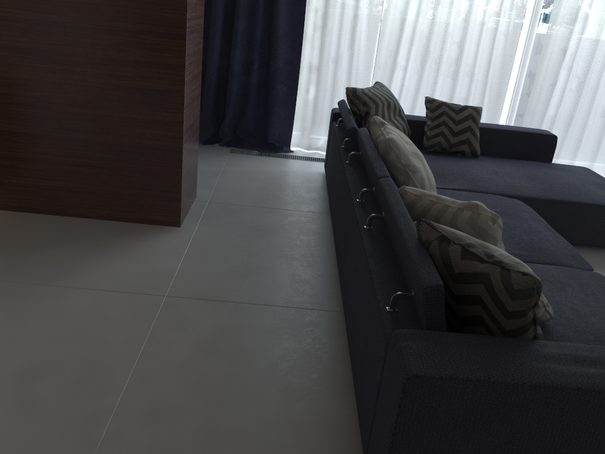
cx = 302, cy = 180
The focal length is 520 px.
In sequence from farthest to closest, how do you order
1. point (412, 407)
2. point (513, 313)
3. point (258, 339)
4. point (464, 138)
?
point (464, 138)
point (258, 339)
point (513, 313)
point (412, 407)

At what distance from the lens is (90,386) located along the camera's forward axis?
167 centimetres

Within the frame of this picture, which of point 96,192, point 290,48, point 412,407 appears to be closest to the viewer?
point 412,407

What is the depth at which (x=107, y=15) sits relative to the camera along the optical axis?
245 centimetres

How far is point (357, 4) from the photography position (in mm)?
4004

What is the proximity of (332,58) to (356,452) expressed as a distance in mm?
3209

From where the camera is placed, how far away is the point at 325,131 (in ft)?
14.4

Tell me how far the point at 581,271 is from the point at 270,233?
1505mm

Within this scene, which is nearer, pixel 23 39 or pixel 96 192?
pixel 23 39

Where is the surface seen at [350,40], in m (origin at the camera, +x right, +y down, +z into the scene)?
(0.38, -1.10, 4.12)

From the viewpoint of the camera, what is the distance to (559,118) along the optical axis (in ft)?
14.2

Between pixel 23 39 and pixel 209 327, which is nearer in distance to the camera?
pixel 209 327

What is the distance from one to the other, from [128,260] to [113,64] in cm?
95

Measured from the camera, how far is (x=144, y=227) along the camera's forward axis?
277cm

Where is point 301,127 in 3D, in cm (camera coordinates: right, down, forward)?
(-1, -45, 443)

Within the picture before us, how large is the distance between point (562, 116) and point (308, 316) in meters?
3.23

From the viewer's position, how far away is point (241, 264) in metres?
2.51

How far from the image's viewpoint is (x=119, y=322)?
1.99 meters

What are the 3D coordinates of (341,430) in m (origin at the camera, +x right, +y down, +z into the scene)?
(0.12, 0.77, 1.61)

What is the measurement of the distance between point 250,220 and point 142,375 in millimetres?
1353

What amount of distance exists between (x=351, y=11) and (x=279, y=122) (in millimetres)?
1043

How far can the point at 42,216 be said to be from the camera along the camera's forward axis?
9.08 feet

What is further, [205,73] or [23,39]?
[205,73]
